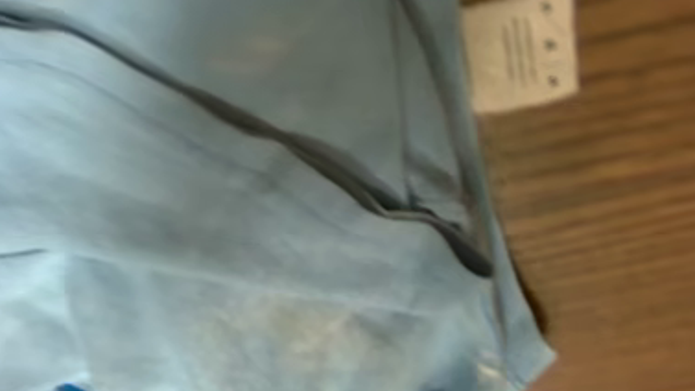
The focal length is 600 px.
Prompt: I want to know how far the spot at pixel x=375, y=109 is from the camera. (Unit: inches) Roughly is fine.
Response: It's 6 in away.

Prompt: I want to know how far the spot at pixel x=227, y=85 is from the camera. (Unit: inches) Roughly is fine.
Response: It's 5 in away.

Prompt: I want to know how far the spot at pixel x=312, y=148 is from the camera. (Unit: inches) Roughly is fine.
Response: It's 6 in away.

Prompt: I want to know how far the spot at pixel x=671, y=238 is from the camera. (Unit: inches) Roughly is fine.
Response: It's 7 in away.

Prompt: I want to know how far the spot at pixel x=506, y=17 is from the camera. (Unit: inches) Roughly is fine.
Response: It's 5 in away.

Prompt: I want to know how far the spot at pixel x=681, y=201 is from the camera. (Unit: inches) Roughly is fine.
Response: It's 6 in away.

